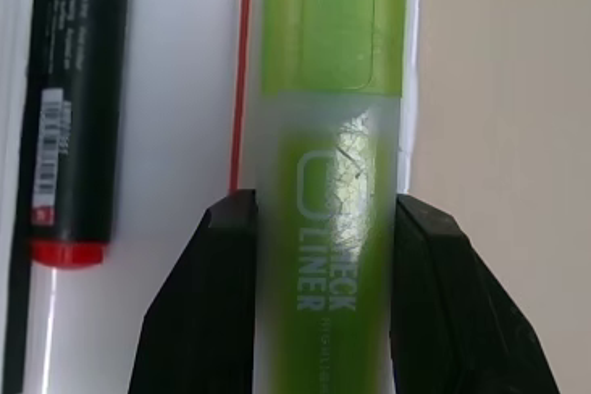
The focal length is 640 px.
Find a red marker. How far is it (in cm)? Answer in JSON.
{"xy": [81, 63], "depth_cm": 14.1}
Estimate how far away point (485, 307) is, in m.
0.09
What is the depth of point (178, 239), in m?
0.15
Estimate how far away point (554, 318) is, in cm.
14.1
